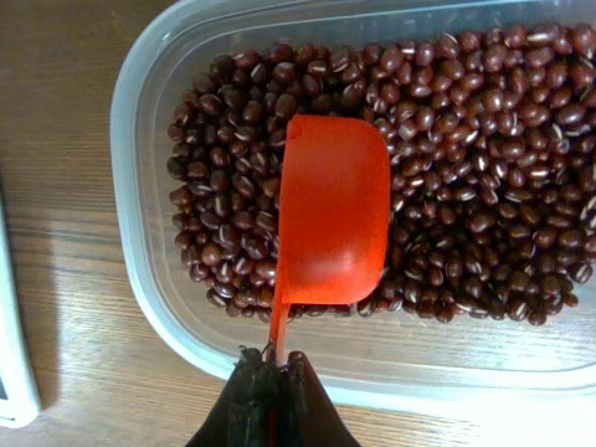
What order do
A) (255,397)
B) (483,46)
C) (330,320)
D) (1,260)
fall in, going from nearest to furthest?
1. (255,397)
2. (483,46)
3. (330,320)
4. (1,260)

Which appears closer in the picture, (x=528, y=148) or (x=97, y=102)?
(x=528, y=148)

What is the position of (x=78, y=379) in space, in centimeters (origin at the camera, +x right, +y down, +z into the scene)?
(-13.6, 9.7, 24.3)

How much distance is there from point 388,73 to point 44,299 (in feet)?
0.76

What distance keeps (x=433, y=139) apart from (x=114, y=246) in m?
0.17

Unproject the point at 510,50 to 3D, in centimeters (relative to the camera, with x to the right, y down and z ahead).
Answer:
(6.3, -5.2, 12.1)

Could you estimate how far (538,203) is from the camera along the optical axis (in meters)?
0.13

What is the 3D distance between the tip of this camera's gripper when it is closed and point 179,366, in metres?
0.15

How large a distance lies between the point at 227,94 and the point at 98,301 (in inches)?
6.31

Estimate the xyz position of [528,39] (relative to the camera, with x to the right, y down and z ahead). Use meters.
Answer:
(0.066, -0.053, 0.118)

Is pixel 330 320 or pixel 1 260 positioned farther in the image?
pixel 1 260

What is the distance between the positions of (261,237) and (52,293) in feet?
0.56

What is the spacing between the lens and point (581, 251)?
0.419 feet

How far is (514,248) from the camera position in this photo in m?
0.13

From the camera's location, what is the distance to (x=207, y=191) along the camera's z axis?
0.435 feet

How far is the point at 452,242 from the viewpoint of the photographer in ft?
0.44

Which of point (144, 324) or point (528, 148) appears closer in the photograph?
point (528, 148)

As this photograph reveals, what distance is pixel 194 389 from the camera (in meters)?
0.22

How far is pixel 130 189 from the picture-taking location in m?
0.12

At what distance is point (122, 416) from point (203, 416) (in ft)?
0.18

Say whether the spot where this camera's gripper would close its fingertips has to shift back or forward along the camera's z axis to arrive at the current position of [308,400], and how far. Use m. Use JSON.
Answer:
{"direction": "back", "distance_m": 0.027}

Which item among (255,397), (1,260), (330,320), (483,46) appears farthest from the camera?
(1,260)

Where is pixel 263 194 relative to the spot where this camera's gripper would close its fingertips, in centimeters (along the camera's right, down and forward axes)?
(-0.7, -4.4, 3.8)

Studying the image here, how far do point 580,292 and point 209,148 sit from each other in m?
0.16

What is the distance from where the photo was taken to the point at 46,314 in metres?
0.24

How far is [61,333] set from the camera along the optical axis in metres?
0.24

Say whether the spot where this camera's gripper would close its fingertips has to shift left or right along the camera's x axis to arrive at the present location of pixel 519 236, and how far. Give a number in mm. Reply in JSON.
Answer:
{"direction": "right", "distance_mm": 75}
